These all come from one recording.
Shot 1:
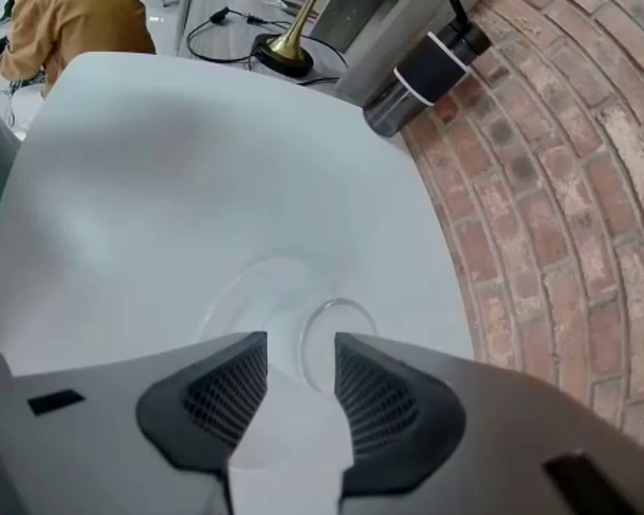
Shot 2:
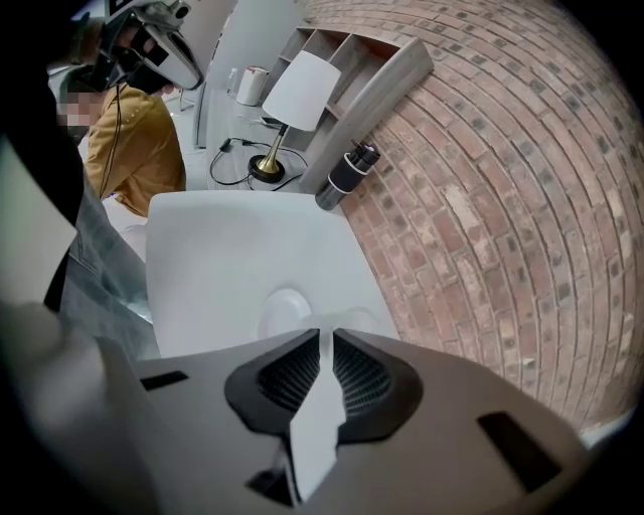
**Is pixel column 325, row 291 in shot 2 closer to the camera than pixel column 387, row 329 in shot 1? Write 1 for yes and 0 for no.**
0

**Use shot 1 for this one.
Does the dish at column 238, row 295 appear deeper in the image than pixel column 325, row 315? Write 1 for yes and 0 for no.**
0

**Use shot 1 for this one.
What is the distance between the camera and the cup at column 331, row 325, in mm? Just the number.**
201

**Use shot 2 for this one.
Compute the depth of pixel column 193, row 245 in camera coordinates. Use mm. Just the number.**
255

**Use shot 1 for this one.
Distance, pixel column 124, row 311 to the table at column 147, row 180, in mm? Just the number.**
111

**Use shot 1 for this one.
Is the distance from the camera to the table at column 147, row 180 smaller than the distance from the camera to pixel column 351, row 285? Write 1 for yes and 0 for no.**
1

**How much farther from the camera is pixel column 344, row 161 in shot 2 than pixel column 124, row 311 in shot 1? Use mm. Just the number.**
275

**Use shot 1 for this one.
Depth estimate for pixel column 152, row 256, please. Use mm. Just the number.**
138

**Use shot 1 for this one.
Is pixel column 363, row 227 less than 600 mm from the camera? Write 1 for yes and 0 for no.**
1

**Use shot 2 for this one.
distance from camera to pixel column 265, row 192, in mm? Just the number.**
419

